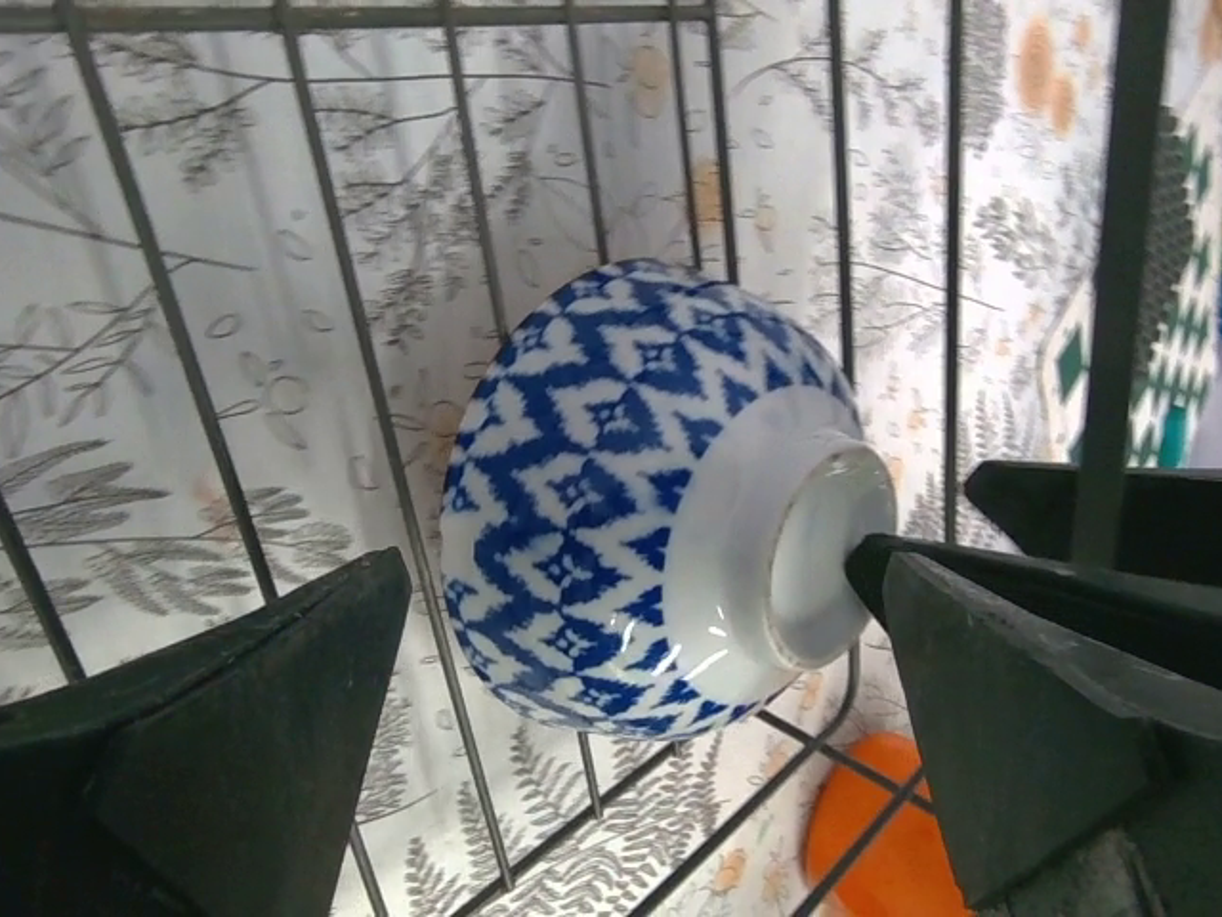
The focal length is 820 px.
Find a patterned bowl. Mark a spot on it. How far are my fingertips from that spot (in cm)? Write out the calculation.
Where the fingertips would meet: pixel (639, 571), depth ≈ 14.9 cm
Patterned bowl: pixel (667, 482), depth ≈ 14.8 cm
Ahead = object depth − fingertip depth = 14.8 − 14.9 = -0.1 cm
Right of the fingertips ≈ 0.5 cm
Down from the fingertips ≈ -1.6 cm
Straight-line distance = √(ahead² + right² + down²) = √((-0.1)² + 0.5² + (-1.6)²) = 1.7 cm
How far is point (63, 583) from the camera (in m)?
0.143
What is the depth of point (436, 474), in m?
0.193
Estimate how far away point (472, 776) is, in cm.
21.8
